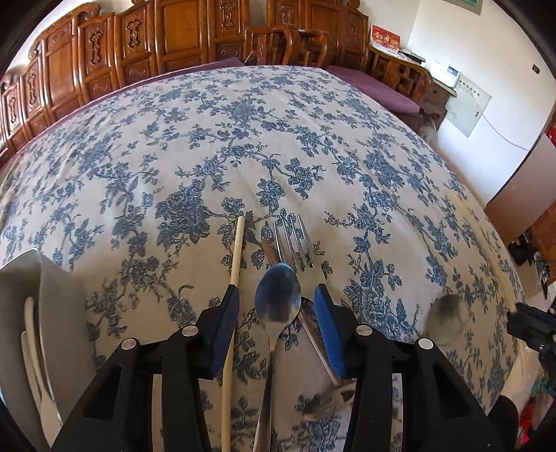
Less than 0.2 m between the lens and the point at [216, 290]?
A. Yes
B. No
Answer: A
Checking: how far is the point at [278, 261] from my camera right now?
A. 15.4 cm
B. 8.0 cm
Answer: A
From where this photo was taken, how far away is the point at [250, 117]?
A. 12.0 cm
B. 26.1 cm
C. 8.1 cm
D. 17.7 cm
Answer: B
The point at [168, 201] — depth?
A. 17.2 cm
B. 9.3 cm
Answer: A
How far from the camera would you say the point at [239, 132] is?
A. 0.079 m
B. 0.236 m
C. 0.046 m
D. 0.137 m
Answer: B
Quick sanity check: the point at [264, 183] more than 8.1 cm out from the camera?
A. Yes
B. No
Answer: A
